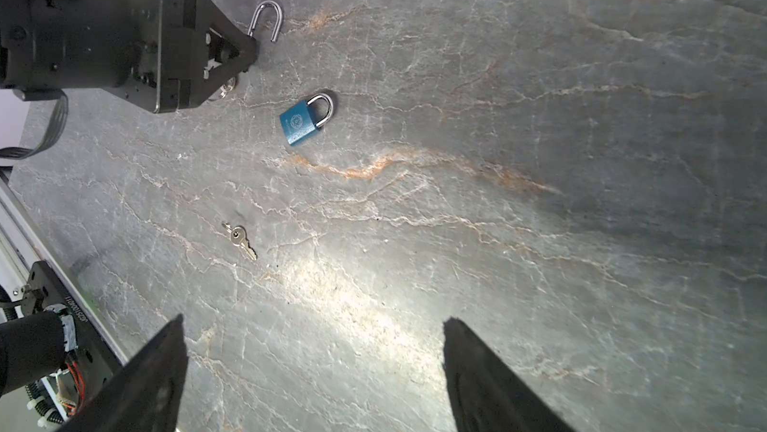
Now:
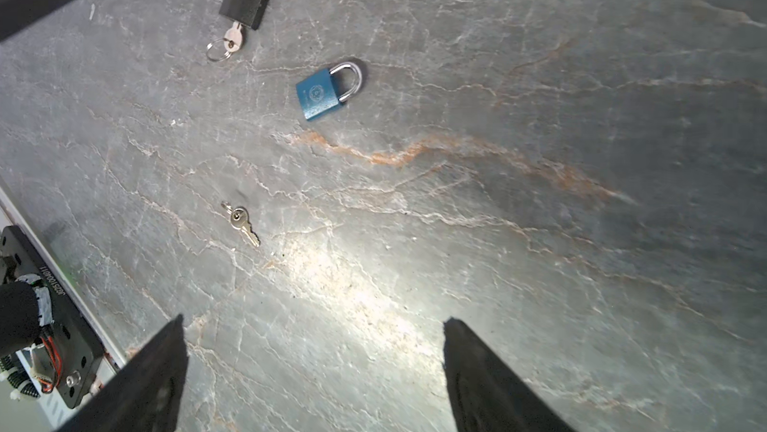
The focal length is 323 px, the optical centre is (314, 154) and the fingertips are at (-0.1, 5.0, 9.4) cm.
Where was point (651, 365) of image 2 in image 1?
[590, 335]
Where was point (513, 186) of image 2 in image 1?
[463, 188]
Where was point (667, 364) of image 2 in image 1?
[603, 332]
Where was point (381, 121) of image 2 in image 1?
[352, 141]
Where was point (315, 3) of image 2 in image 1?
[293, 46]
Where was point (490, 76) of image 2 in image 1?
[436, 96]
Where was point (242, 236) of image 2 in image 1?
[242, 252]
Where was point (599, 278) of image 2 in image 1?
[540, 261]
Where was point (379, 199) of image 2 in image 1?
[355, 209]
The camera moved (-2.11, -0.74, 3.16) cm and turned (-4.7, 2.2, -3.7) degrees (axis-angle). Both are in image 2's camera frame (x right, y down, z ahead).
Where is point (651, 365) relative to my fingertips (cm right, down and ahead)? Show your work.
In image 1: (590, 335)
Lens distortion: small
Corrected for the turn = (590, 335) rotated by (4.7, -2.2, 3.7) degrees = (548, 312)
Shift in x = 548 - 651 = -103 px
Pixels from centre = 548 - 314 = 234 px
Depth = (focal length · move right - pixels from centre · move ahead) / shift = (323 · (-2.11) - 234 · 3.16) / (-103) = (-681.53 - 739.44) / (-103) = -1420.97 / (-103) = 13.8 cm
Right of the camera ≈ 14.4 cm
Down from the camera ≈ 8.5 cm
From the fingertips = (right, down, depth) - fingertips = (14.4, 8.5, 13.8) - (-0.1, 5.0, 9.4) = (14.5, 3.5, 4.4) cm
Between the fingers? no
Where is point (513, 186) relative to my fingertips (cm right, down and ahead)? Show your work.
In image 1: (463, 188)
Lens distortion: small
Corrected for the turn = (463, 188) rotated by (4.7, -2.2, 3.7) degrees = (446, 170)
Shift in x = 446 - 513 = -67 px
Pixels from centre = 446 - 314 = 132 px
Depth = (focal length · move right - pixels from centre · move ahead) / shift = (323 · (-2.11) - 132 · 3.16) / (-67) = (-681.53 - 417.12) / (-67) = -1098.65 / (-67) = 16.4 cm
Right of the camera = (x - centre x) · depth / focal length = (513 - 314) · 16.4 / 323 = 10.1 cm
Down from the camera = (y - centre y) · depth / focal length = (186 - 154) · 16.4 / 323 = 1.6 cm
From the fingertips = (right, down, depth) - fingertips = (10.1, 1.6, 16.4) - (-0.1, 5.0, 9.4) = (10.2, -3.4, 7.0) cm
Between the fingers? no
